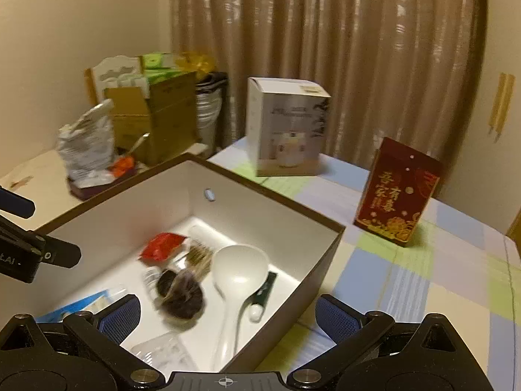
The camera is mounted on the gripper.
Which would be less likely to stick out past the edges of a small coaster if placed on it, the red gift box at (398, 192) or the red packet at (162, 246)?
the red packet
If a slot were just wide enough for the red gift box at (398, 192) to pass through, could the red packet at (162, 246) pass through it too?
yes
